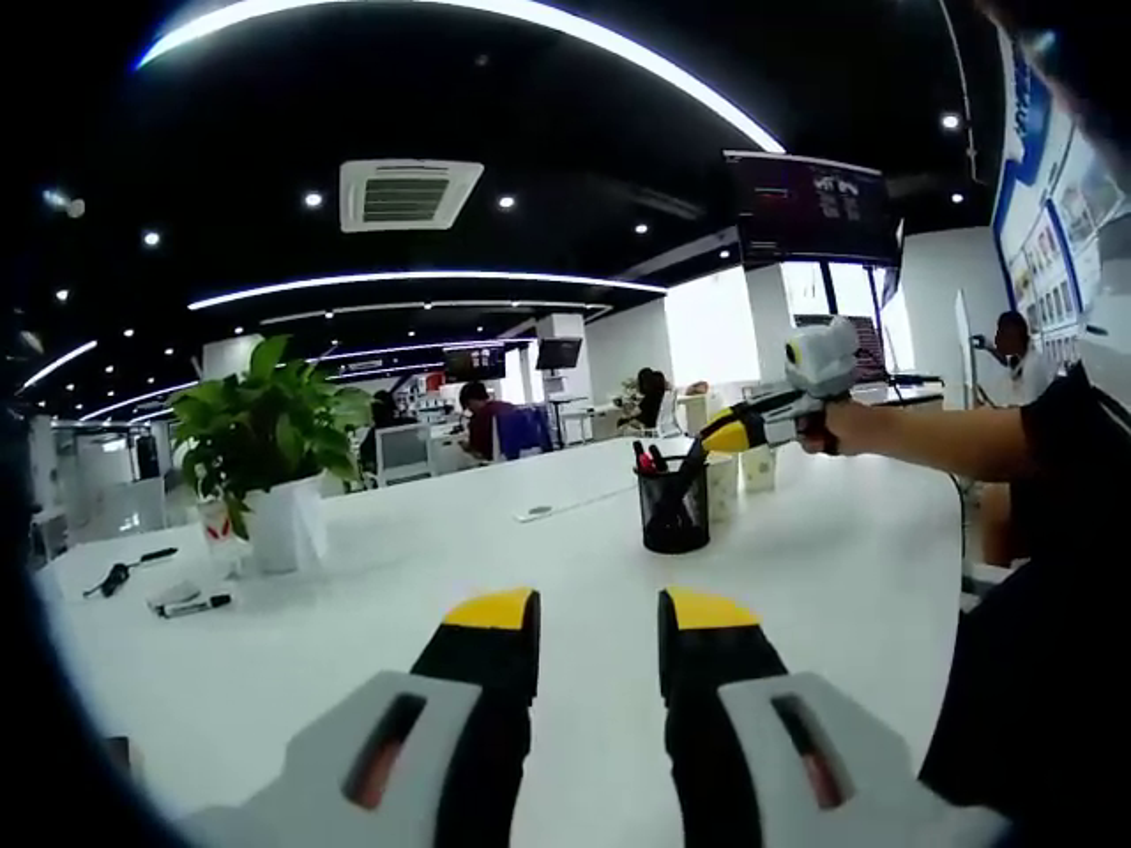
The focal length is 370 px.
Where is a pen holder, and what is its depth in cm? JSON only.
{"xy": [674, 525], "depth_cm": 39.7}
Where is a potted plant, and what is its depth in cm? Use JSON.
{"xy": [285, 401], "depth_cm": 37.8}
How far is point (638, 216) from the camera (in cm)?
354.9
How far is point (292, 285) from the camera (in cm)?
282.5
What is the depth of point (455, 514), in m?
0.65
